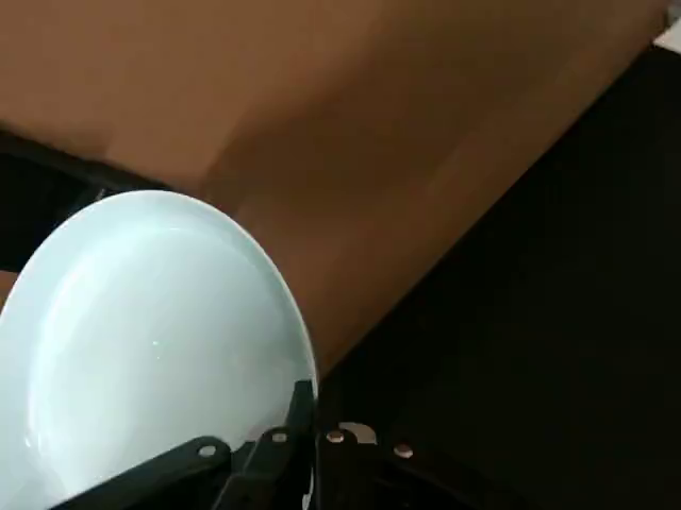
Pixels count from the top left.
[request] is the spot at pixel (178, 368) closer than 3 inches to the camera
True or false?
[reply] false
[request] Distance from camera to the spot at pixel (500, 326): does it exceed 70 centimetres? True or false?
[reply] false
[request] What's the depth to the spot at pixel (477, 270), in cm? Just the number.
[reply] 57.2
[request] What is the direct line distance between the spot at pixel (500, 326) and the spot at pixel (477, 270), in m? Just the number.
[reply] 0.084
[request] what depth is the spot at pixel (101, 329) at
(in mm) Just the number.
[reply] 184
